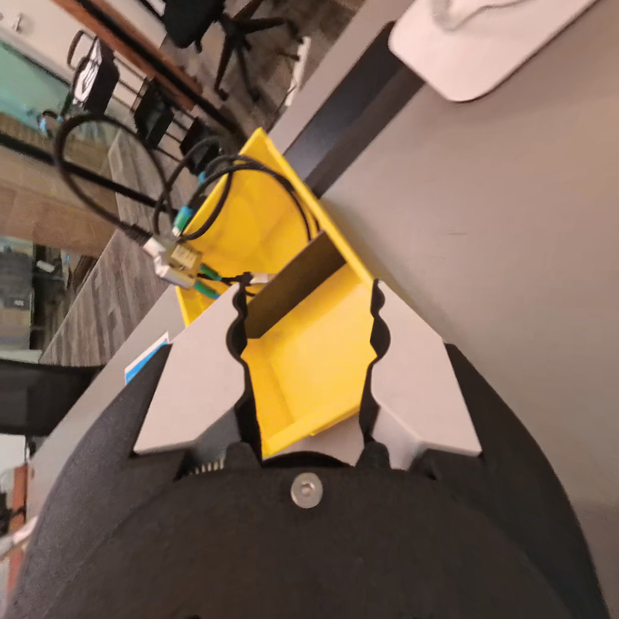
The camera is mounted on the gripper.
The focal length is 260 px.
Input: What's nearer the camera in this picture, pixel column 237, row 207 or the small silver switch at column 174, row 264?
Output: The small silver switch at column 174, row 264
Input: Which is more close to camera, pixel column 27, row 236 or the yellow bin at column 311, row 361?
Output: The yellow bin at column 311, row 361
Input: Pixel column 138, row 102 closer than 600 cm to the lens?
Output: Yes
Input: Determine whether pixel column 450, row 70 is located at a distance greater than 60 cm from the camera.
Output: No
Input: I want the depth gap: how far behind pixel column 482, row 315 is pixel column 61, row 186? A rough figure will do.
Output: About 219 cm
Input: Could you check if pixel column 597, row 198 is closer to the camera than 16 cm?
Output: No
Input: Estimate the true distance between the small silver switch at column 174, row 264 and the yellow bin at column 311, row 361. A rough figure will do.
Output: About 19 cm
